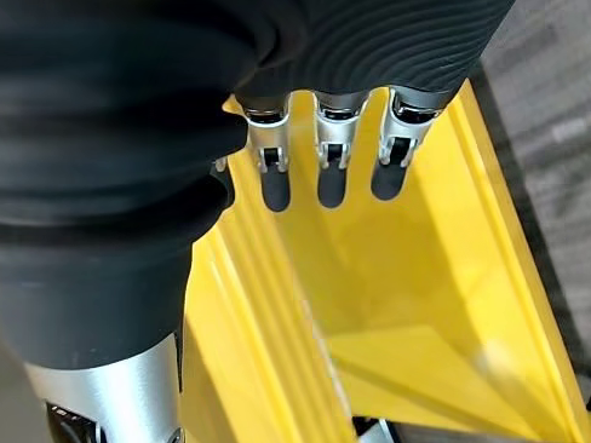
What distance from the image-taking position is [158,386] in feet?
0.25

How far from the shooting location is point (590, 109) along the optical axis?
493mm

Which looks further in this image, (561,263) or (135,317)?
(561,263)

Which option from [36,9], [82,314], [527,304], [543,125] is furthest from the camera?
[543,125]

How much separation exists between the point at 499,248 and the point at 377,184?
0.33m

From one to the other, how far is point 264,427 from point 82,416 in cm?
17.2

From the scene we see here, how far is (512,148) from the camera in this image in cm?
57.4

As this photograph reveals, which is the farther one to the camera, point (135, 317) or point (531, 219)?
point (531, 219)

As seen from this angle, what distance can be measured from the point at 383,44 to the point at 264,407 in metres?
0.19

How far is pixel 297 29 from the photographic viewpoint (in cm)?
6.4

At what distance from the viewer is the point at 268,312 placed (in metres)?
0.20

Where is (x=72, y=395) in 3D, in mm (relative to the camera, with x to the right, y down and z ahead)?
(-41, 32, 70)

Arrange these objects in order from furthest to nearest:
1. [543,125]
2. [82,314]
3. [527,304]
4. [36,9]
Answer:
[543,125], [527,304], [82,314], [36,9]

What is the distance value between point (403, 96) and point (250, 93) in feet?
0.15

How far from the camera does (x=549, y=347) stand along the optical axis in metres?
0.42

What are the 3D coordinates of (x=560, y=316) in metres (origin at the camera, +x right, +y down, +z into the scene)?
(0.417, 0.149, 0.574)

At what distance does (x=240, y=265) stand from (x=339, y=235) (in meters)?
0.46

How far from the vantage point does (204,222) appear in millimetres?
67

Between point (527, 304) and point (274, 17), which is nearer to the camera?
point (274, 17)

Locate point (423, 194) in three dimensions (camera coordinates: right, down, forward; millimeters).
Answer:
(165, -35, 493)

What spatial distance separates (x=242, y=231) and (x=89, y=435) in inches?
5.42

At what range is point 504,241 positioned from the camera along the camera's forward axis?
0.43 meters

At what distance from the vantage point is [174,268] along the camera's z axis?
0.07 metres
